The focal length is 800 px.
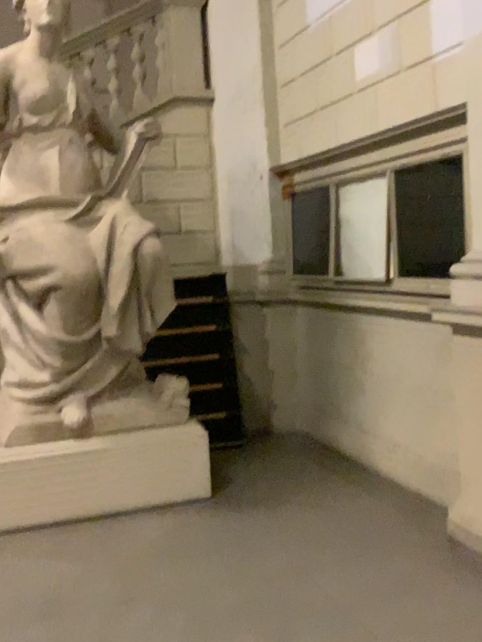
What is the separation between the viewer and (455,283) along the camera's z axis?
417cm

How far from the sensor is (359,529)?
454 cm

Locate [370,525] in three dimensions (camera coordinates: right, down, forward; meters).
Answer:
(0.74, 1.17, 4.60)

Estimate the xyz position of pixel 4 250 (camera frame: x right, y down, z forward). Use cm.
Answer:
(-147, -44, 495)

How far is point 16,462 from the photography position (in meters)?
4.89

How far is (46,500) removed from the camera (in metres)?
4.95

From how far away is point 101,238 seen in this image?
4.93 metres

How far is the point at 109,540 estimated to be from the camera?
4581 mm

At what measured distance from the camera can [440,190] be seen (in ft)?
15.7

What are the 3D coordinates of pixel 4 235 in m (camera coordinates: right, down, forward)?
(-1.47, -0.54, 4.95)

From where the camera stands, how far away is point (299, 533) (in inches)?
179

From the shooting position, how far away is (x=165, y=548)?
442 centimetres
